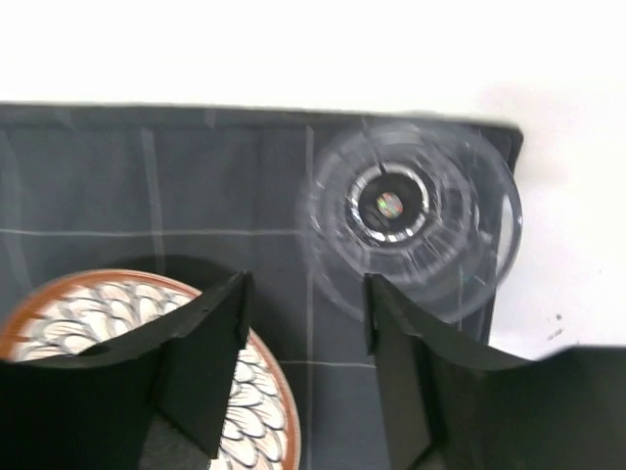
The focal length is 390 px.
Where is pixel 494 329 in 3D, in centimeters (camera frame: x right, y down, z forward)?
(10.9, 6.1, 24.1)

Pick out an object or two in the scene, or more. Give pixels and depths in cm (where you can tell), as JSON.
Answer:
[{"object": "plate", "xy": [59, 304], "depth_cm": 23.7}, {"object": "glass", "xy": [411, 220]}]

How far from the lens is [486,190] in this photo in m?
0.22

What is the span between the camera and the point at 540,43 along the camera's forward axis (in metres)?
0.21

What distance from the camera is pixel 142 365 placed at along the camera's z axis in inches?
2.63

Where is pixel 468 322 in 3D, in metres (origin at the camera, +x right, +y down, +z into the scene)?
(0.090, 0.056, 0.235)

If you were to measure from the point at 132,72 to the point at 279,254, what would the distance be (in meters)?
0.14

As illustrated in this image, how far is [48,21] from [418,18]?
220 millimetres

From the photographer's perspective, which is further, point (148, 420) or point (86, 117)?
point (86, 117)

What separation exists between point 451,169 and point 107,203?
21.1cm

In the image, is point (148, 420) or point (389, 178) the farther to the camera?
point (389, 178)

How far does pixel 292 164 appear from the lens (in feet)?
0.75

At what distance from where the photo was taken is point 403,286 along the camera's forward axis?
0.24 m

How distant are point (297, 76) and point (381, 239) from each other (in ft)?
0.35

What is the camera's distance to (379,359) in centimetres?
12.5

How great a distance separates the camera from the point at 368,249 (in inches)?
9.27

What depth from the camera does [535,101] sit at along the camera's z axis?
21.5 cm

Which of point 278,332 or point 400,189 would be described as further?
point 278,332
